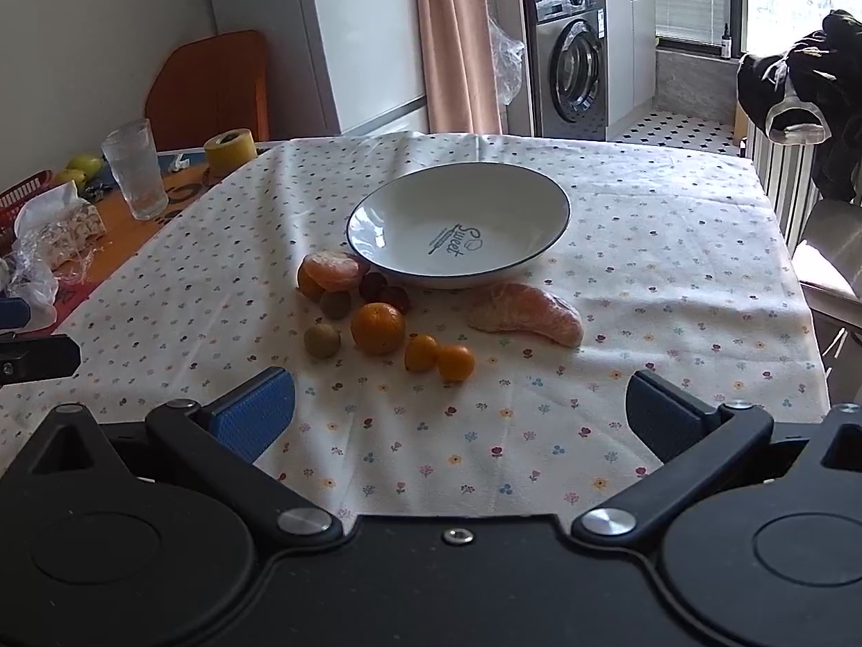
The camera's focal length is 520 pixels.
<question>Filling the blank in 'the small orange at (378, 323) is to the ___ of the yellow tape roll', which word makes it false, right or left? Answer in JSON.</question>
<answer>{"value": "left"}</answer>
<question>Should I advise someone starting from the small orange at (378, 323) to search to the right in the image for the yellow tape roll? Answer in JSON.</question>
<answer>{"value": "no"}</answer>
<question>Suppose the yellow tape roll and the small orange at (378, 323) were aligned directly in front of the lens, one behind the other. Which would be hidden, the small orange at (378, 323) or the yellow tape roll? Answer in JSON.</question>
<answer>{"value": "the yellow tape roll"}</answer>
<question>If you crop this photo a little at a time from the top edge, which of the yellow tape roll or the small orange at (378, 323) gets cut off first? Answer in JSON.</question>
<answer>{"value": "the yellow tape roll"}</answer>
